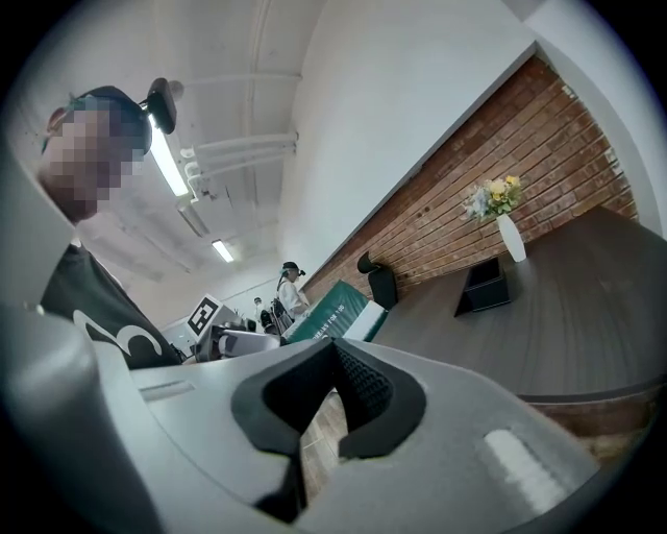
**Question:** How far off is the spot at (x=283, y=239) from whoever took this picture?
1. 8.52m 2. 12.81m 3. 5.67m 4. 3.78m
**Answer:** 4.

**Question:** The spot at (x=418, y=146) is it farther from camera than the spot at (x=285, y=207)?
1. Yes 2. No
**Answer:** 2.

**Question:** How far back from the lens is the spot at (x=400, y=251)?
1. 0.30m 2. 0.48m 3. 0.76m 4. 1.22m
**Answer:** 4.

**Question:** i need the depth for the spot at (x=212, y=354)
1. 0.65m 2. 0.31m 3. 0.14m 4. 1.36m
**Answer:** 3.

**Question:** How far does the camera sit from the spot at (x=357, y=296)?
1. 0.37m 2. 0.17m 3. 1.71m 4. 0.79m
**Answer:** 2.

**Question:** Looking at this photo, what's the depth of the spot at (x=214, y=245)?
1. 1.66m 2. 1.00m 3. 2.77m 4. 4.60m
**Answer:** 3.

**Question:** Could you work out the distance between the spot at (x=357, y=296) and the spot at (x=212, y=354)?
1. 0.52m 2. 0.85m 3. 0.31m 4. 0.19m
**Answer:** 4.

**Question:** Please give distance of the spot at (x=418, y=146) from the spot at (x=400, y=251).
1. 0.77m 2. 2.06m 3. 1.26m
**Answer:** 1.

